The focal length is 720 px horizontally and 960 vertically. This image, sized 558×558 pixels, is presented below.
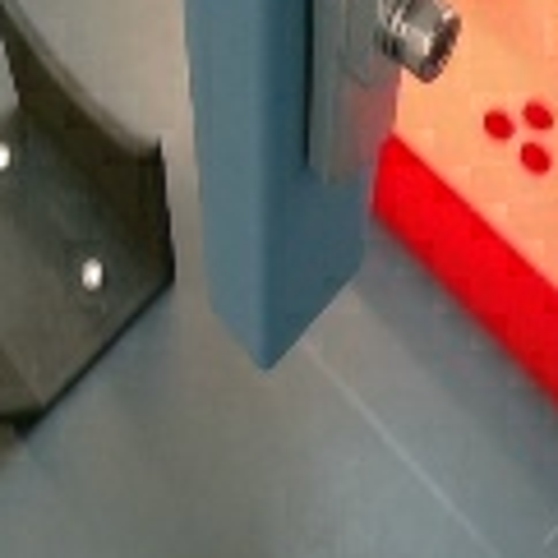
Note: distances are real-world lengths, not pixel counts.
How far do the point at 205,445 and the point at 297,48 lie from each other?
0.679 feet

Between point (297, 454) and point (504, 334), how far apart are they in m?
0.10

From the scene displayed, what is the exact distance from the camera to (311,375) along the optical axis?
1.079 feet

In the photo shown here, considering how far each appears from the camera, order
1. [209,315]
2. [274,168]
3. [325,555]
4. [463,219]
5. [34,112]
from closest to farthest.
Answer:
[274,168], [325,555], [463,219], [209,315], [34,112]

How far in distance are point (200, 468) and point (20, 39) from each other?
0.560 feet

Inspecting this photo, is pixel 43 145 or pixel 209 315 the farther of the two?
pixel 43 145

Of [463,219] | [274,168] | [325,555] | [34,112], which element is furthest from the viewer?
[34,112]

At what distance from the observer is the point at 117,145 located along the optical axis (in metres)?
0.30

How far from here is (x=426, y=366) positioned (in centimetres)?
33.4

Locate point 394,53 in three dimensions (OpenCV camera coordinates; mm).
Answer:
(19, -29, 120)

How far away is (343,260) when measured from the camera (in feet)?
0.61

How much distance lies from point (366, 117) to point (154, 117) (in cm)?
26.7

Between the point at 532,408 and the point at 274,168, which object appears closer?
the point at 274,168

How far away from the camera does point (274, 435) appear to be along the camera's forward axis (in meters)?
0.32

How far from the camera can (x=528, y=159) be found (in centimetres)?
33.0

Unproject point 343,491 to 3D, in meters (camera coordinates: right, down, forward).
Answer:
(0.027, 0.067, 0.307)

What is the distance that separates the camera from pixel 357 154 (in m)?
0.15

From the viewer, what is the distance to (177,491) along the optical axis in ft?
1.00

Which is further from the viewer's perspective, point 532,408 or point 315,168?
point 532,408

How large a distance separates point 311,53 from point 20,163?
0.891 feet

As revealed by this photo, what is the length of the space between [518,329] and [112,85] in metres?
0.23

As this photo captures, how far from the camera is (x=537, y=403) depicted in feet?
1.07

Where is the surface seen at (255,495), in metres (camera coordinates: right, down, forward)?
(-0.010, 0.068, 0.306)
